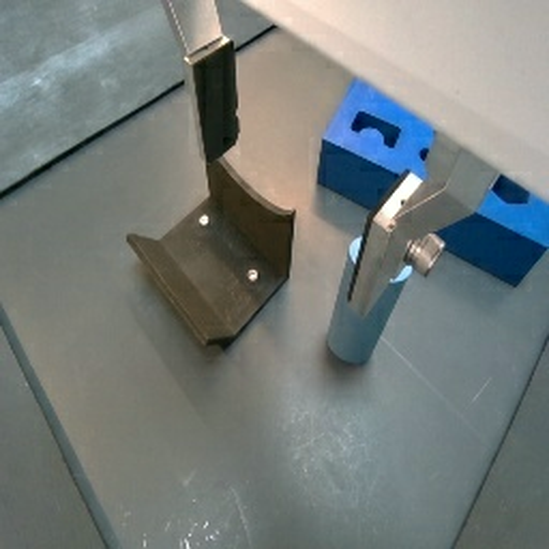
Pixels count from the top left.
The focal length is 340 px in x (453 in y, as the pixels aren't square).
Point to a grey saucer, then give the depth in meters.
Can't see any grey saucer
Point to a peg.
x=352, y=335
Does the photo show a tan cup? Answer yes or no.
No
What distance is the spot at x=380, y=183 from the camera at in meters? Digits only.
0.354
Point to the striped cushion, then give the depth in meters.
Can't see any striped cushion
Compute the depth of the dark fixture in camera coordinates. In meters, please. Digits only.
0.339
